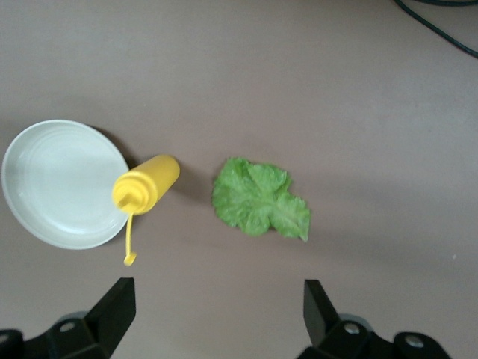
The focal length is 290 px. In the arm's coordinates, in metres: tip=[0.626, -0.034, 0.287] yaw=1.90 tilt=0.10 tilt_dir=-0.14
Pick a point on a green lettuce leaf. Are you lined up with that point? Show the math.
Green lettuce leaf: pixel (252, 201)
Going straight down, the gripper lands at: (239, 184)
Offset right in the picture ≈ 0.019 m
Offset up in the picture ≈ -0.028 m
Picture right, in the arm's axes = (cos(yaw), sin(yaw)) = (cos(1.90), sin(1.90)) = (-0.323, 0.946)
Picture up, in the arm's axes = (-sin(yaw), cos(yaw)) = (-0.946, -0.323)
Move = offset right * picture right + offset up * picture up = 0.019 * (-0.323, 0.946) + (-0.028) * (-0.946, -0.323) = (0.020, 0.027) m
Target = tip + move = (0.626, -0.034) + (0.020, 0.027) = (0.646, -0.007) m
Distance to move = sqrt(0.020^2 + 0.027^2) = 0.034 m
Lined up (within 0.02 m)? 0.034 >= 0.02, so no
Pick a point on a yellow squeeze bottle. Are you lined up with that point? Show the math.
Yellow squeeze bottle: pixel (138, 188)
Going straight down, the gripper lands at: (239, 184)
Offset right in the picture ≈ -0.098 m
Offset up in the picture ≈ 0.026 m
Picture right, in the arm's axes = (cos(yaw), sin(yaw)) = (cos(1.90), sin(1.90)) = (-0.323, 0.946)
Picture up, in the arm's axes = (-sin(yaw), cos(yaw)) = (-0.946, -0.323)
Move = offset right * picture right + offset up * picture up = -0.098 * (-0.323, 0.946) + 0.026 * (-0.946, -0.323) = (0.007, -0.101) m
Target = tip + move = (0.626, -0.034) + (0.007, -0.101) = (0.633, -0.135) m
Distance to move = sqrt(0.007^2 + (-0.101)^2) = 0.101 m
Lined up (within 0.02 m)? 0.101 >= 0.02, so no
